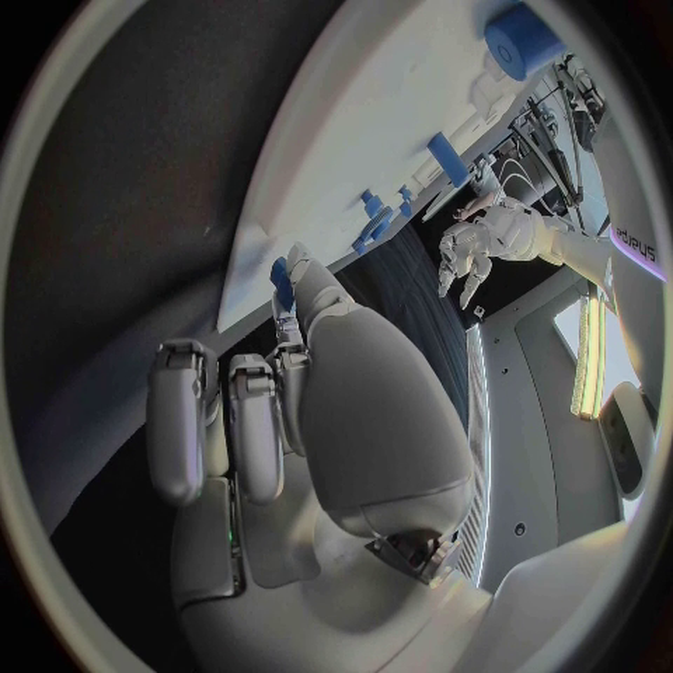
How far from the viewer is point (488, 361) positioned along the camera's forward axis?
1.897m

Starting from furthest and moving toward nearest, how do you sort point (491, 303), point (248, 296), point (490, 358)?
point (491, 303)
point (490, 358)
point (248, 296)

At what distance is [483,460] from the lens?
1.164 meters

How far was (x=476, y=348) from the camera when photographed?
2246 mm

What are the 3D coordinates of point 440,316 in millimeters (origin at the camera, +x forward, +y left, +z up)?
(1904, -1228, 184)

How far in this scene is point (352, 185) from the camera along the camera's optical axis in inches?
4.08

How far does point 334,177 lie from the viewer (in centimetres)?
8.1

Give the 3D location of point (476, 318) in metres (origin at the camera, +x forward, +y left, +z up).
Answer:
(2.582, -2.392, 0.235)

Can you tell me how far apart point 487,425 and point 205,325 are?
6.984ft

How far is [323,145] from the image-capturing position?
0.056m

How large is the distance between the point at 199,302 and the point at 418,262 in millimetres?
2288

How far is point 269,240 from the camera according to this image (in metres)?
0.115

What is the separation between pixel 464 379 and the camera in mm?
1864

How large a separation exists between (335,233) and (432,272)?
265.3cm

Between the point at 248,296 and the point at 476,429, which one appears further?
the point at 476,429

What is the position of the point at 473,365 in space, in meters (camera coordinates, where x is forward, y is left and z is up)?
(2.078, -1.879, -0.302)

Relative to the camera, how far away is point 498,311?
90.45 inches

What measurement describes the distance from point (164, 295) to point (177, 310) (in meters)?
0.021

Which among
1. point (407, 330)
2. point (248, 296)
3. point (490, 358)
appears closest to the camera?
point (248, 296)

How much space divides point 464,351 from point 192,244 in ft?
9.726

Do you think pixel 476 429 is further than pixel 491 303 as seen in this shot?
No

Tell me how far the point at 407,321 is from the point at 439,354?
54.4 cm

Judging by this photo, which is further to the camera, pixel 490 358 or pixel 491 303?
pixel 491 303
